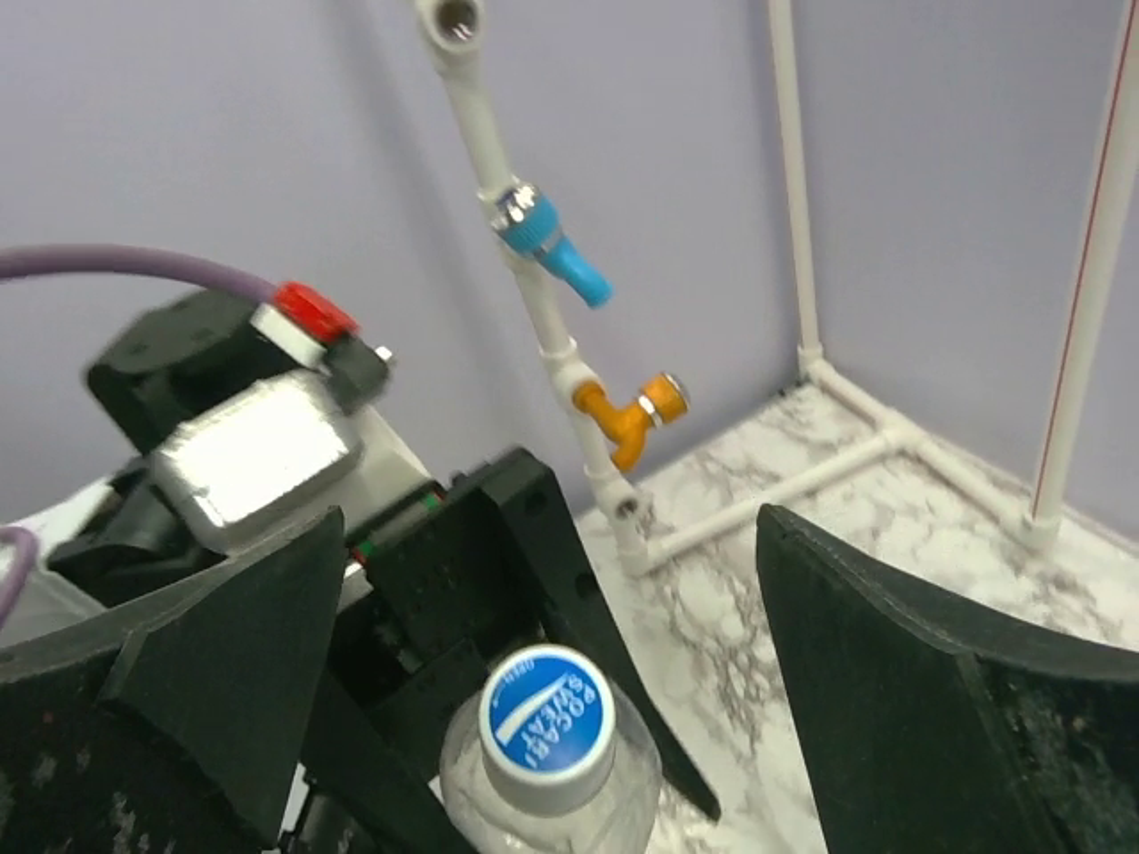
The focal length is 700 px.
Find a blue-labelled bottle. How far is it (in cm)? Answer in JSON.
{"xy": [552, 760], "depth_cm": 14.4}
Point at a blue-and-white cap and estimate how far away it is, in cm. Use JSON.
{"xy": [547, 716], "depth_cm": 14.8}
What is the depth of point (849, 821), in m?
0.097
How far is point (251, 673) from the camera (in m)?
0.107
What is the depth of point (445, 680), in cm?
22.8
